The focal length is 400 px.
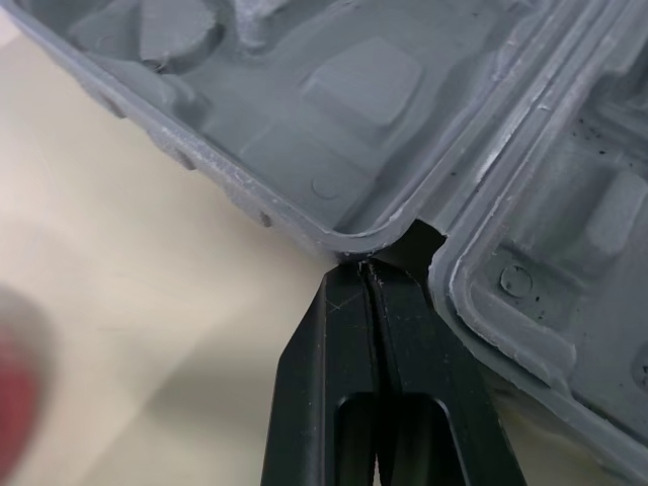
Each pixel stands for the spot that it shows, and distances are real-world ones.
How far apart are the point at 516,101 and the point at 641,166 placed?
0.054 metres

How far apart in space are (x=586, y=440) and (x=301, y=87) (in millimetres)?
112

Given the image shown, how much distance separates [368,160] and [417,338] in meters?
0.064

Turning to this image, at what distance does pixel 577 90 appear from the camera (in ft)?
0.340

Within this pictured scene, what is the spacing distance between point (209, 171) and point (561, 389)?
0.084 metres

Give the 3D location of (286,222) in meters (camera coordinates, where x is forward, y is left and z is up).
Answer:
(0.084, 0.008, 0.004)

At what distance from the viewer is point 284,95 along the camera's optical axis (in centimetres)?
12.1

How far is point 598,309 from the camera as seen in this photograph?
10.7 cm

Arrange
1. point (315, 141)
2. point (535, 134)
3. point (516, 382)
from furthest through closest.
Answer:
point (315, 141), point (535, 134), point (516, 382)

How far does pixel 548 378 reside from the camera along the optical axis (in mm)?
75

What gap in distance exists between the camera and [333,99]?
4.77 inches

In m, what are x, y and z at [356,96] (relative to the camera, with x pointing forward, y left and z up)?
(0.122, -0.011, 0.044)

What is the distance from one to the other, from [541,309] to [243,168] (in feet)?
0.275

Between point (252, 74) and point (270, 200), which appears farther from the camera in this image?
point (252, 74)

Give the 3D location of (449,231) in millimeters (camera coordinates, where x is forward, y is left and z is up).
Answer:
(85, -27, 2)

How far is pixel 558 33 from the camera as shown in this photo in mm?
111

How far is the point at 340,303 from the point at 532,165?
0.059 meters

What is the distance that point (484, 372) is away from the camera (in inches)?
2.97

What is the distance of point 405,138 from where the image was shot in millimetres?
116

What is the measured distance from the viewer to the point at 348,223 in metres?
0.104

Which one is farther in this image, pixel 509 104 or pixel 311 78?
pixel 311 78

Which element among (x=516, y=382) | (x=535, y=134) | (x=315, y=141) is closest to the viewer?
(x=516, y=382)

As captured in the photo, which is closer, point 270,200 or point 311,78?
point 270,200
